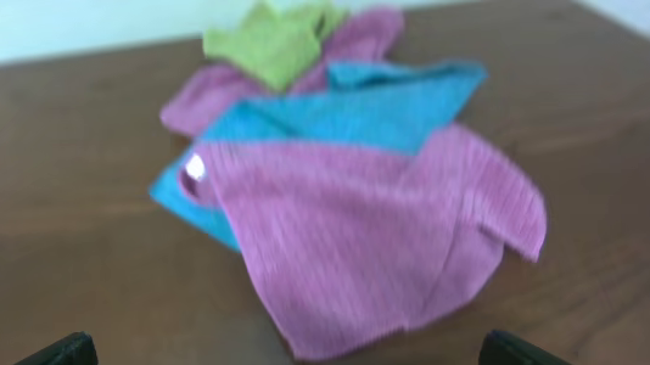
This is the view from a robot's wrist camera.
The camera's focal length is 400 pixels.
Need the purple cloth at (374,229)'s length.

about 21.4 centimeters

What is the distance between the camera and the blue cloth at (387,102)?

about 34.6 centimeters

Give an estimate of the distance between the blue cloth at (387,102) and the purple cloth at (374,229).

about 13.7 centimeters

